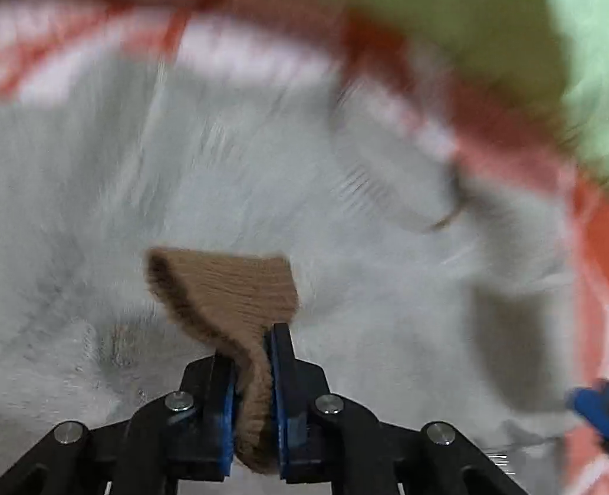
Which is closest to the camera between the surface at <96, 266> and the surface at <205, 170>?
the surface at <96, 266>
What is the direct line distance between the surface at <425, 254> and the surface at <112, 240>, in mm?
~200 millimetres
How much further away from here is the surface at <487, 329> than the surface at <112, 240>, in mm?
~101 millimetres
